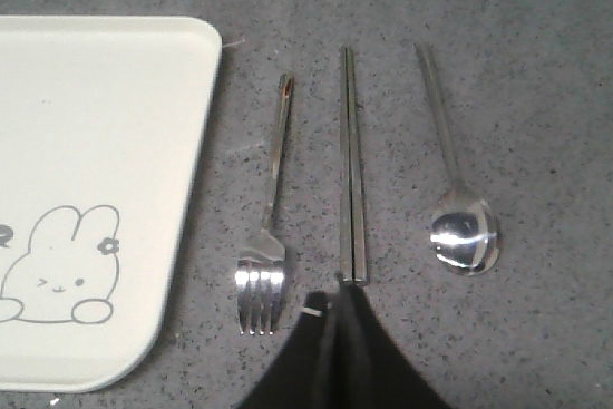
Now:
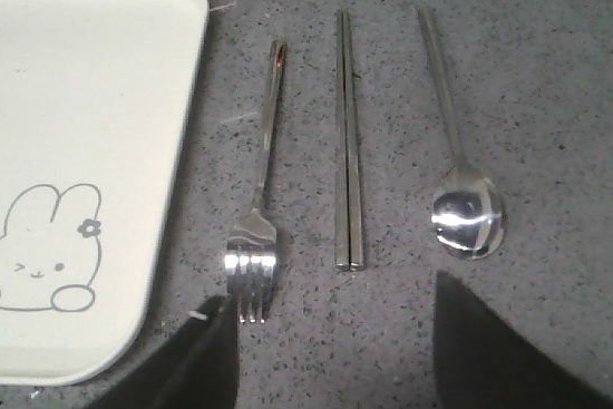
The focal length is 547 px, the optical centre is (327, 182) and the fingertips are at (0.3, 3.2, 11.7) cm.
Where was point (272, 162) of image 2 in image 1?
[280, 185]
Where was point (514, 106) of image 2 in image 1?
[507, 133]
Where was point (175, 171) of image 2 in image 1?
[190, 192]
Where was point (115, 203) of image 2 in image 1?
[132, 223]
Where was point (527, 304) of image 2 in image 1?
[522, 318]
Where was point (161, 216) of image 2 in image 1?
[176, 234]
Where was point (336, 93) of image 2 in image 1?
[340, 121]
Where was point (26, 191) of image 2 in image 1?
[49, 211]
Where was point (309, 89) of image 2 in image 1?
[315, 118]
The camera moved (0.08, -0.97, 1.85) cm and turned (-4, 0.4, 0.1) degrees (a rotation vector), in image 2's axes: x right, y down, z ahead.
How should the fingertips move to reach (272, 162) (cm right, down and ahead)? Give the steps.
Match in image 1: (280, 185)
Lens distortion: small
With the camera's turn undone = (280, 185) rotated by (4, -0.4, -0.1) degrees = (276, 147)
Disparity in y = 147 − 162 = -15 px
Pixels from centre = 147 − 182 = -35 px
Depth = (focal length × move down − pixels from centre × move ahead) ÷ disparity = (547 × (-0.97) − (-35) × 1.85) ÷ (-15) = (-530.59 − (-64.75)) ÷ (-15) = -465.84 ÷ (-15) = 31.1 cm
Right of the camera = (x − centre x) × depth ÷ focal length = (272 − 327) × 31.1 ÷ 547 = -3.1 cm
Down from the camera = (y − centre y) × depth ÷ focal length = (162 − 182) × 31.1 ÷ 547 = -1.1 cm
Offset = (right, down, depth) − fingertips = (-3.1, -1.1, 31.1) − (0.3, 3.2, 11.7) = (-3.4, -4.3, 19.4) cm
Is that point where the fingertips would close? no
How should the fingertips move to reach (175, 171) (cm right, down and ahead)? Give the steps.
Match in image 1: (190, 192)
Lens distortion: small
With the camera's turn undone = (190, 192) rotated by (4, -0.4, -0.1) degrees = (186, 154)
Disparity in y = 154 − 171 = -17 px
Pixels from centre = 154 − 182 = -28 px
Depth = (focal length × move down − pixels from centre × move ahead) ÷ disparity = (547 × (-0.97) − (-28) × 1.85) ÷ (-17) = (-530.59 − (-51.8)) ÷ (-17) = -478.79 ÷ (-17) = 28.2 cm
Right of the camera = (x − centre x) × depth ÷ focal length = (175 − 327) × 28.2 ÷ 547 = -7.8 cm
Down from the camera = (y − centre y) × depth ÷ focal length = (171 − 182) × 28.2 ÷ 547 = -0.6 cm
Offset = (right, down, depth) − fingertips = (-7.8, -0.6, 28.2) − (0.3, 3.2, 11.7) = (-8.1, -3.8, 16.5) cm
Is that point where the fingertips would close? no
